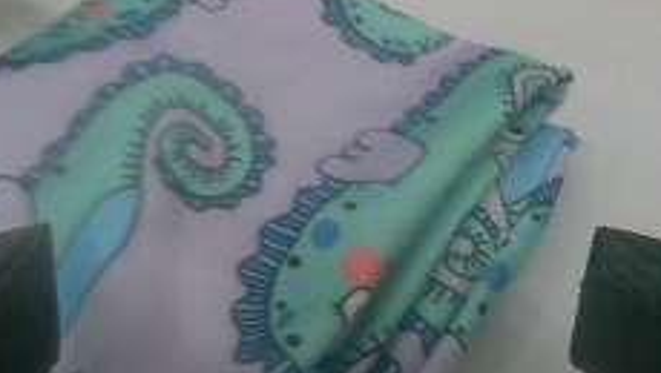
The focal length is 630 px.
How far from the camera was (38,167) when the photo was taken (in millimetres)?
132

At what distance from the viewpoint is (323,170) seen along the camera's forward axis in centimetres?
14.2

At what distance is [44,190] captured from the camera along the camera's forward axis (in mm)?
128

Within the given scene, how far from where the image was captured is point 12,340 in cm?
7.1

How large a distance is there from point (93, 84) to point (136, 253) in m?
0.049

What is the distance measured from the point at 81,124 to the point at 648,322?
11.3 centimetres

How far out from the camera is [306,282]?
0.120 m

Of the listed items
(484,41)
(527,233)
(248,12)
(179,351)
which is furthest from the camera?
(484,41)

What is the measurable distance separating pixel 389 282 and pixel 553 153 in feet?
0.192

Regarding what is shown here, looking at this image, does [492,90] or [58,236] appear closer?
[58,236]

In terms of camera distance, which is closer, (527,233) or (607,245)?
(607,245)

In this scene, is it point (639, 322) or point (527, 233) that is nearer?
point (639, 322)

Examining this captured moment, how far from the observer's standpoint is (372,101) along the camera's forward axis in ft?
0.542

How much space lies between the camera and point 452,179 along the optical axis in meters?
0.138

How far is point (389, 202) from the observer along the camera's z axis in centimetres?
13.0

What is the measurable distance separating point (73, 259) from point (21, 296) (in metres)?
0.044

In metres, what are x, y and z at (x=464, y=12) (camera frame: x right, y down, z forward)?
(0.048, -0.063, 0.240)

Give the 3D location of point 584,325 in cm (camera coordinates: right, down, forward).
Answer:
(3.6, 2.0, 9.4)

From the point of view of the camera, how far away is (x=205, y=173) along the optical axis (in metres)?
0.134

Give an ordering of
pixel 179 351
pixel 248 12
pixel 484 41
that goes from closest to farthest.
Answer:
pixel 179 351 < pixel 248 12 < pixel 484 41

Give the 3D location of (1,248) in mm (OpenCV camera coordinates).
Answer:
(-43, 8, 76)

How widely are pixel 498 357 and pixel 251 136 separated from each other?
0.076m

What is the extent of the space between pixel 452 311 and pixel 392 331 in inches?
0.56
